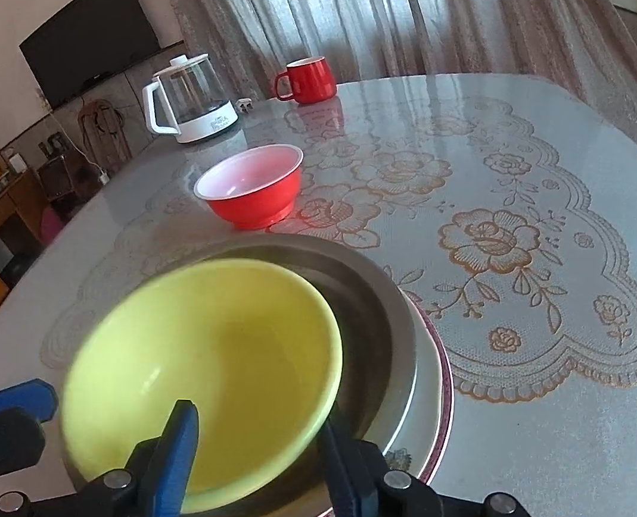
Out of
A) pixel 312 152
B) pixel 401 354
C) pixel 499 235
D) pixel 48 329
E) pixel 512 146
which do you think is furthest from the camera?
pixel 312 152

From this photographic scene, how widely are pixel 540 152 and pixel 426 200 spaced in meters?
0.196

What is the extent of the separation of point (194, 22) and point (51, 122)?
1.381 metres

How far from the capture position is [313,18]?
1513 millimetres

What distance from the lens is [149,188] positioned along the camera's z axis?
553mm

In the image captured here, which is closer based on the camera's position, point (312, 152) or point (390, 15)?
point (312, 152)

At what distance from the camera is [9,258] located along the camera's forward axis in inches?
93.16

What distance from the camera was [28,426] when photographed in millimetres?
70

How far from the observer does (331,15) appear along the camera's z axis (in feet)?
4.893

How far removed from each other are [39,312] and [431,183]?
0.481 metres

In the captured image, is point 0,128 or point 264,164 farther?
point 0,128

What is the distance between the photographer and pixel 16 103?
75.39 inches

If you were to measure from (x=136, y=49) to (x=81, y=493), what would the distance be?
231.4 centimetres

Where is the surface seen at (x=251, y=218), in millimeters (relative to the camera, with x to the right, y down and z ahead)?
(-63, -40, 348)

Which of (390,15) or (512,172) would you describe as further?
(390,15)

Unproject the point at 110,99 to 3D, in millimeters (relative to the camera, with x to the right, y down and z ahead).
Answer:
(-1272, -1091, 1937)

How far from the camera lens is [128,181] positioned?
0.625 meters

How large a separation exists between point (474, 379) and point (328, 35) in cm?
180.1

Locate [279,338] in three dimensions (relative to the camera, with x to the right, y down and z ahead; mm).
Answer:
(-16, 34, 151)

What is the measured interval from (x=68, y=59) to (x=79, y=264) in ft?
7.328

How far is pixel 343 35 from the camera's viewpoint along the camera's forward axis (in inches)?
61.21

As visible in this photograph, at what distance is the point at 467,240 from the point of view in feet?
0.938

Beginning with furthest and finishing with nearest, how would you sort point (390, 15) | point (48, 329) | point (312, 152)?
1. point (390, 15)
2. point (312, 152)
3. point (48, 329)
